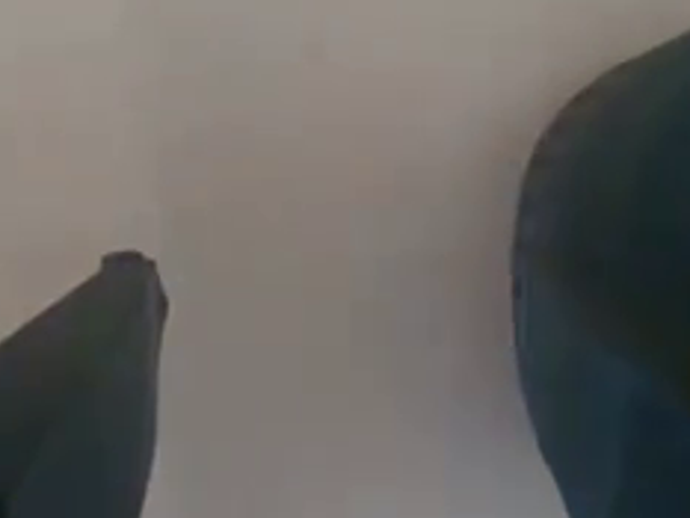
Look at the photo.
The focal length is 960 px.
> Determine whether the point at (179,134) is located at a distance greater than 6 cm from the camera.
yep
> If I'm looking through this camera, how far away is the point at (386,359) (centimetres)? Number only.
14.5
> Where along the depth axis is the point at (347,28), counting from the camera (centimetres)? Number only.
14.0
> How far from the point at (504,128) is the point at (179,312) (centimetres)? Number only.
5.5
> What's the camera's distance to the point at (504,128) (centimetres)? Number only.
14.4
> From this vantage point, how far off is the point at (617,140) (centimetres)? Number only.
13.7
